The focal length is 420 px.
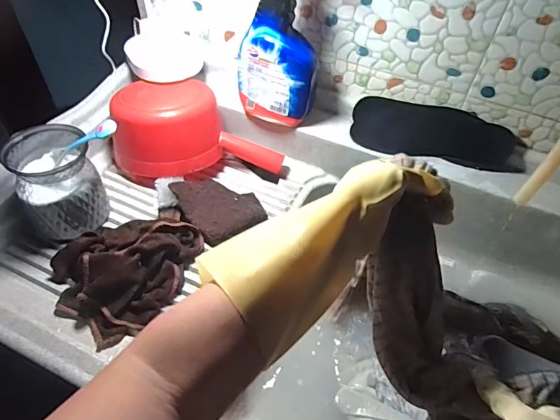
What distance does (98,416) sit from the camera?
251 millimetres

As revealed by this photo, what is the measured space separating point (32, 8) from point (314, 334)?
3.893ft

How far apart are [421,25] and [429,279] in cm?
36.9

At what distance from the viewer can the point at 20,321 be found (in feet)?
1.51

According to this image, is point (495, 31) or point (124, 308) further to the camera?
point (495, 31)

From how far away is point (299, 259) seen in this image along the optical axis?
343 mm

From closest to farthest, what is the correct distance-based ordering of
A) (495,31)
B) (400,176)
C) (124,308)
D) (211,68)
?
(400,176) → (124,308) → (495,31) → (211,68)

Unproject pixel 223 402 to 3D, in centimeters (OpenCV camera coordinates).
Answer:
(-4.2, 14.4, 31.2)

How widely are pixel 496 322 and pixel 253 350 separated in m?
0.49

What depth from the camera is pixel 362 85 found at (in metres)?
0.69

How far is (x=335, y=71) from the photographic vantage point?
0.69m

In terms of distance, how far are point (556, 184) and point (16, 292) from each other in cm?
73.6

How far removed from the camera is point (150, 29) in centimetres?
74.7

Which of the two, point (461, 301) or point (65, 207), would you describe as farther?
point (461, 301)

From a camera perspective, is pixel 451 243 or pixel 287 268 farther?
pixel 451 243

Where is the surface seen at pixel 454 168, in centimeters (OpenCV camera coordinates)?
(26.5, -6.3, 63.4)

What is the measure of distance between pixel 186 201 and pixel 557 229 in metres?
0.54

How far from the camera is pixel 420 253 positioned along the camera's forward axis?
1.324 ft

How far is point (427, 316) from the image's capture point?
0.42 m

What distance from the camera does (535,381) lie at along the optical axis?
1.259 feet

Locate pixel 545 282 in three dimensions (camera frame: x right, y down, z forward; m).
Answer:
(0.434, 0.120, 0.684)

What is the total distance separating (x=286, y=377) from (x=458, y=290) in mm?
317

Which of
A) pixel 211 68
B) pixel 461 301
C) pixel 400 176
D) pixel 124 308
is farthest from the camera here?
pixel 211 68
